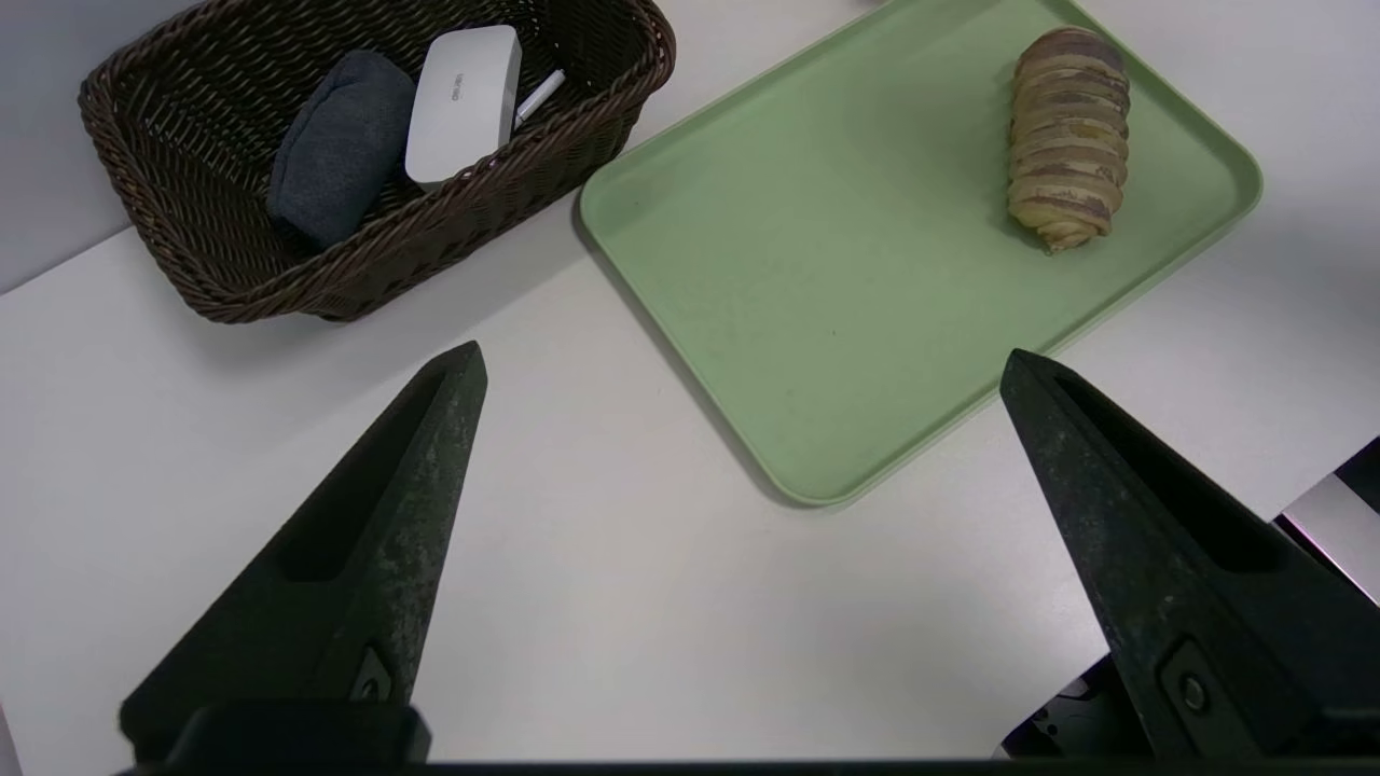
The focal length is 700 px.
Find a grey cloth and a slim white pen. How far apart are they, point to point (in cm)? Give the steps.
Grey cloth: at (342, 147), depth ≈ 42.2 cm
Slim white pen: at (553, 82), depth ≈ 47.9 cm
Difference across the image ≈ 13.5 cm
Depth difference = 47.9 - 42.2 = 5.7 cm
Distance = √(difference across the image² + depth difference²) = √(13.5² + 5.7²) = 14.7 cm
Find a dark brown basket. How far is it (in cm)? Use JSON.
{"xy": [194, 98], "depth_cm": 41.9}
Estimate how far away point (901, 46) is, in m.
0.497
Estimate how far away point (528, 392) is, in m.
0.430
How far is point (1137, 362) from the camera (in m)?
0.414
